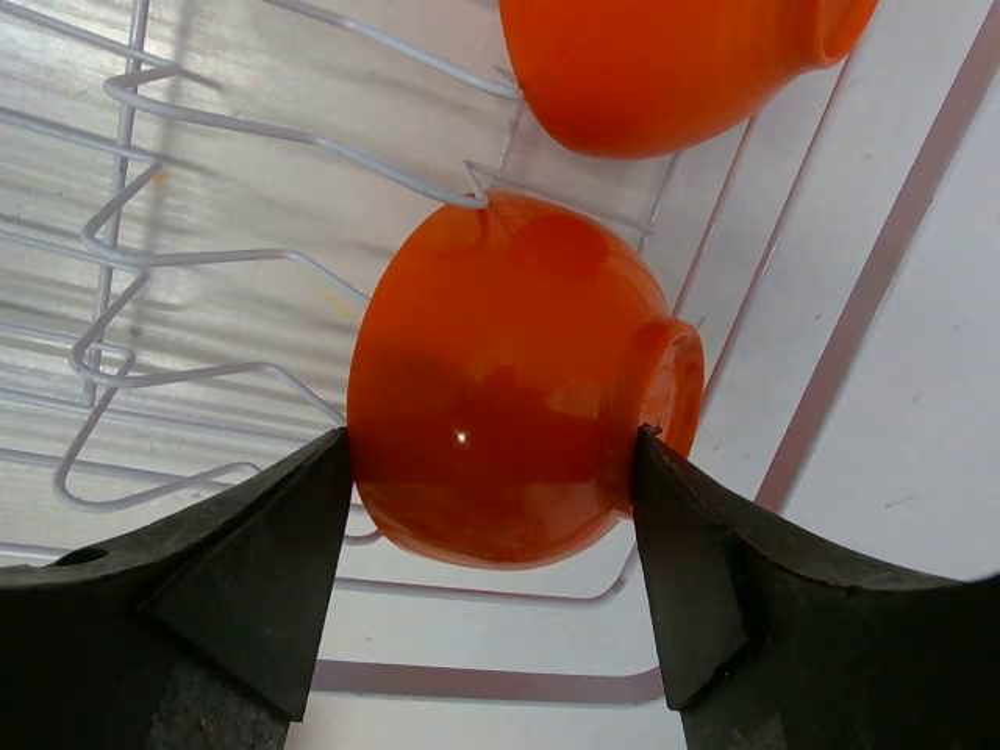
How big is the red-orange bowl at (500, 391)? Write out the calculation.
Actual span ≈ 9.3 cm
Opposite edges: (471, 564), (579, 215)
Span in pixels = √((579 - 471)² + (564 - 215)²) = 365 px
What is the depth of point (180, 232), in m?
0.206
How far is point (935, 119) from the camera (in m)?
0.263
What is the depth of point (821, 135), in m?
0.253
